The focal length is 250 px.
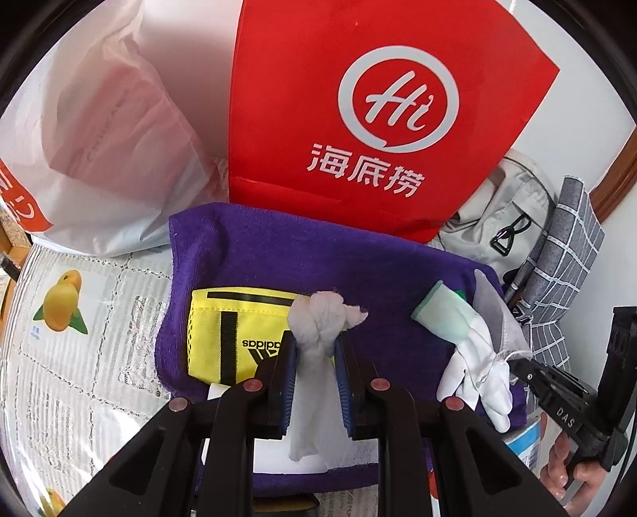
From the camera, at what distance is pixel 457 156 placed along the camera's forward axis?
0.156m

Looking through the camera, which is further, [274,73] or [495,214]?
[495,214]

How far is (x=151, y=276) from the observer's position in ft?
0.600

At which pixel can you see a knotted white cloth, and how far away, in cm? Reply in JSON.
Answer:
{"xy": [319, 318], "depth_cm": 12.0}

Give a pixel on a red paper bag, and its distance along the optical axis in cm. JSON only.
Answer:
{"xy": [358, 111], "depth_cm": 13.6}

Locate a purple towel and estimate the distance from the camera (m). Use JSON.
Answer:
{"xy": [279, 255], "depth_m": 0.208}

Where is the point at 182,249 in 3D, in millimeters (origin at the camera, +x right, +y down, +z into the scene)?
(-101, -21, 168)

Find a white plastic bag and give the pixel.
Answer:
(100, 151)

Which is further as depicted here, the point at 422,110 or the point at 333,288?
the point at 333,288

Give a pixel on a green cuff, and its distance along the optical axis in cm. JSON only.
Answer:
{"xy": [442, 318], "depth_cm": 21.4}

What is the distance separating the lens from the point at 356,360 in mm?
93

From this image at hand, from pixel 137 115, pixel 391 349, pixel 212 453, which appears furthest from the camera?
pixel 391 349

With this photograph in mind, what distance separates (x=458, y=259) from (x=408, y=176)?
128 mm

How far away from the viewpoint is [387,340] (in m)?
0.211

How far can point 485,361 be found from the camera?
0.173m

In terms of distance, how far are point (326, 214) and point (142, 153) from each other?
0.545 ft

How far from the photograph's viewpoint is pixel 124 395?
13.1 cm

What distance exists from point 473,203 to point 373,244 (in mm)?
143

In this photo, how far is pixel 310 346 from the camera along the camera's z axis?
0.386 feet

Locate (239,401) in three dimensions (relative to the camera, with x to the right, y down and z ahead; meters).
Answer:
(-0.023, 0.039, 0.067)

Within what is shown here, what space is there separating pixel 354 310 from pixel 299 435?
74mm

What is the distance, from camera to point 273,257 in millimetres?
207
